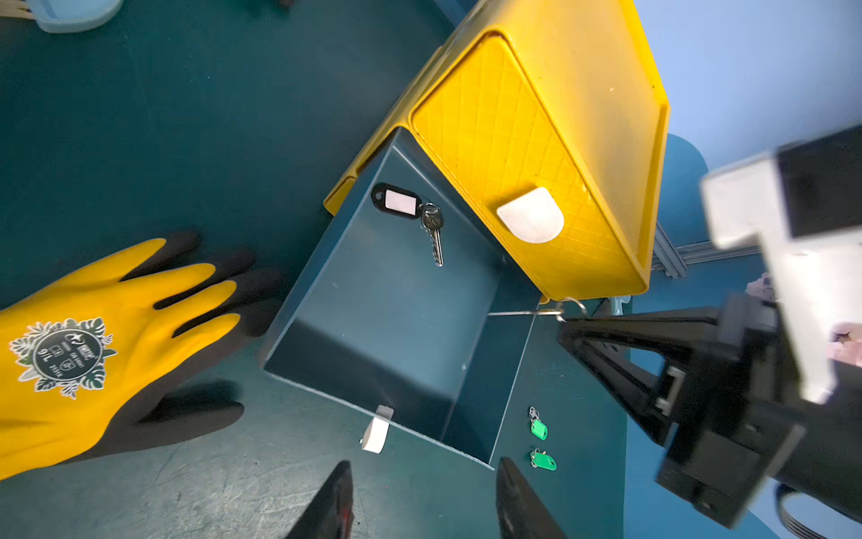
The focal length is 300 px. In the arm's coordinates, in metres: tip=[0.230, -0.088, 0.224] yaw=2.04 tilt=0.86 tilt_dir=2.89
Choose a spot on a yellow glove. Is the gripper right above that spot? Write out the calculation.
Yellow glove: pixel (118, 332)
Where the gripper would land: (276, 378)
Offset right in the picture: about -0.099 m
Offset up in the picture: about 0.038 m
Picture right, in the arm's axes = (cos(yaw), sin(yaw)) = (cos(2.04), sin(2.04)) = (-0.452, 0.892)
Picture up, in the arm's axes = (-sin(yaw), cos(yaw)) = (-0.892, -0.452)
Move = offset right * picture right + offset up * picture up = -0.099 * (-0.452, 0.892) + 0.038 * (-0.892, -0.452) = (0.011, -0.105) m
New position = tip + move = (0.230, -0.088) + (0.011, -0.105) = (0.241, -0.193) m
Length of the move = sqrt(0.011^2 + (-0.105)^2) = 0.106 m
Lined up (within 0.02 m)? 0.106 >= 0.02, so no
